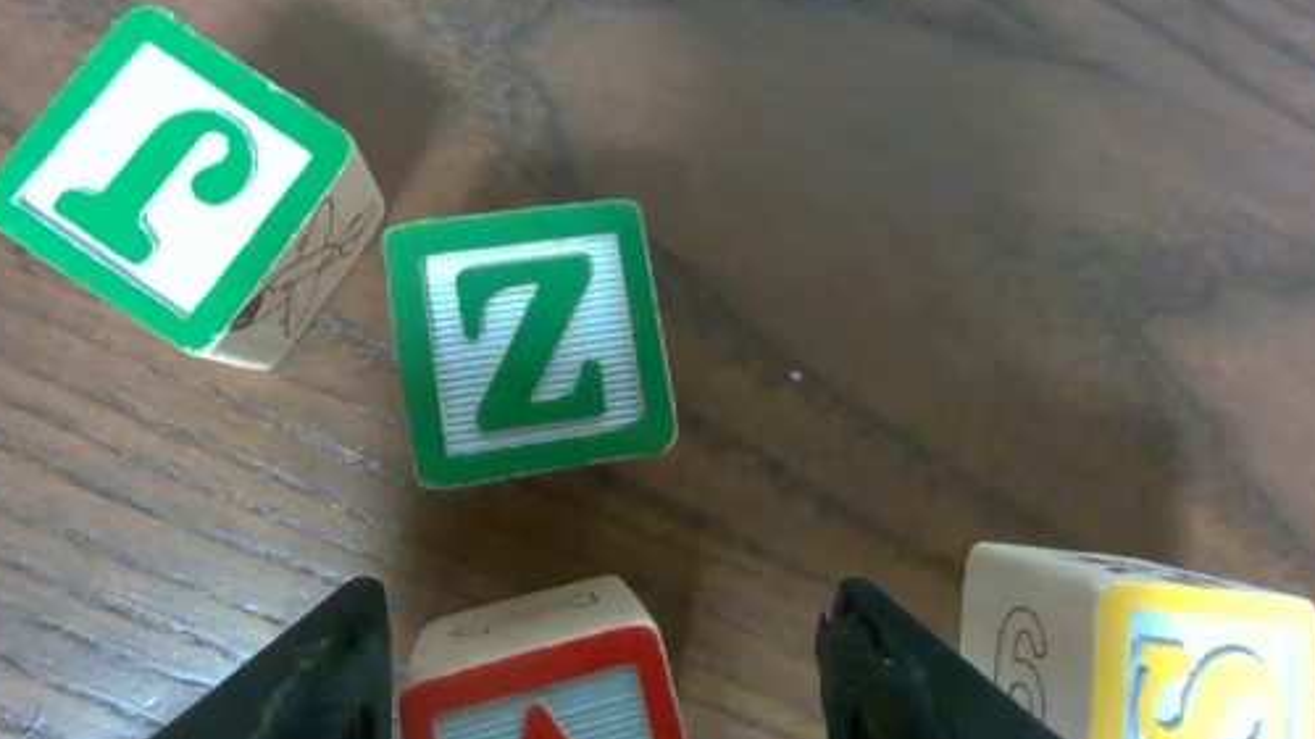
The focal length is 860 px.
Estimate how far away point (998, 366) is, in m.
0.135
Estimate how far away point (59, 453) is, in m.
0.117
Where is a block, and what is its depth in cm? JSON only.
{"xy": [182, 185], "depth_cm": 9.3}
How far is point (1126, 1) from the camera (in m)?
0.145
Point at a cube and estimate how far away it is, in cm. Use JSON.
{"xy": [522, 285], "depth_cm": 9.6}
